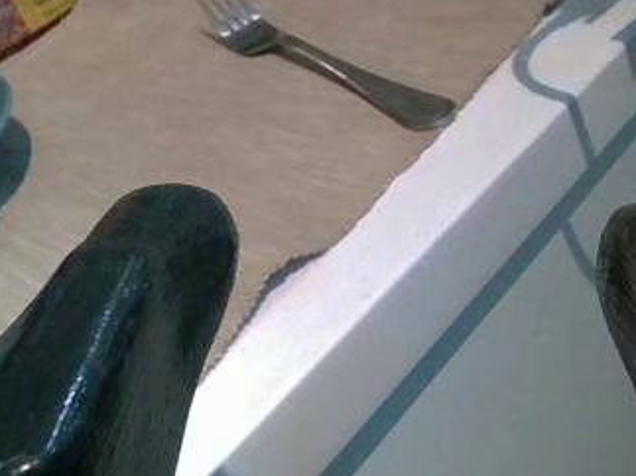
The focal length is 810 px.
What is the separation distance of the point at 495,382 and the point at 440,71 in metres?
0.13

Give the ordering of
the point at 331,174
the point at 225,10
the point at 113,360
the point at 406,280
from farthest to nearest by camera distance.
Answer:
the point at 225,10 → the point at 331,174 → the point at 406,280 → the point at 113,360

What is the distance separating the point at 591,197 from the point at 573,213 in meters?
0.01

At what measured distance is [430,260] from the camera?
0.26 m

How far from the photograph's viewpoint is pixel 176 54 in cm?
42.5

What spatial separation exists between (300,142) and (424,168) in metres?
0.06

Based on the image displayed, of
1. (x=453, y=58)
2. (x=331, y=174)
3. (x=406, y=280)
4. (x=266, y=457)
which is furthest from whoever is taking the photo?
(x=453, y=58)

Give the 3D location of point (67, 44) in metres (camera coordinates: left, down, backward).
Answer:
(0.154, -0.119, -0.486)

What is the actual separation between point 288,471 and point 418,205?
9.5 centimetres

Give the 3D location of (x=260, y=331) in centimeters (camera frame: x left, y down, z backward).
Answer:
(1.7, 2.8, -24.4)

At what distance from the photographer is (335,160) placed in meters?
0.30

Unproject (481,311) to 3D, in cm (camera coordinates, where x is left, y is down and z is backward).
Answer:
(-6.3, 2.8, -31.3)

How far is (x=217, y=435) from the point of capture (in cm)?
22.0

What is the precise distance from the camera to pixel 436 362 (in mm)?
300

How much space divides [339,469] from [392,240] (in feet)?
0.26

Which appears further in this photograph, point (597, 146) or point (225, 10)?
point (225, 10)

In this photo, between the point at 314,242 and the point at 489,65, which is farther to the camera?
the point at 489,65

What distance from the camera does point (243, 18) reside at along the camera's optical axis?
0.42 m

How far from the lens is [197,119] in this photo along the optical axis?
35.8 centimetres

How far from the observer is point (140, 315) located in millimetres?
72

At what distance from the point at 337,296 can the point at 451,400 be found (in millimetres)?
95

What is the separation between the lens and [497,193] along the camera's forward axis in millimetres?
274

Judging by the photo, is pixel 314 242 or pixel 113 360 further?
pixel 314 242
